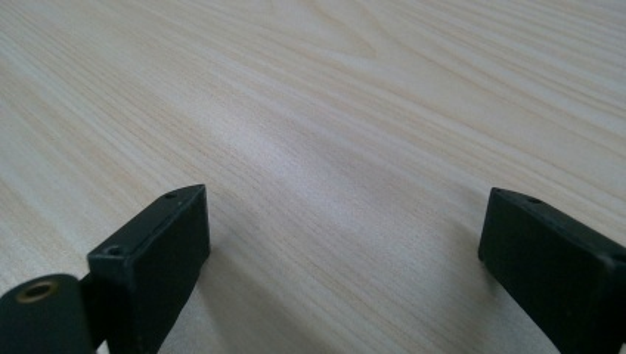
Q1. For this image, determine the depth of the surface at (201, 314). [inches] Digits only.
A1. 3.6

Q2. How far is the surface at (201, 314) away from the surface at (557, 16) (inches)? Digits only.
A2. 8.0

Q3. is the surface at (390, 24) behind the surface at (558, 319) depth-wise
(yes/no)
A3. yes

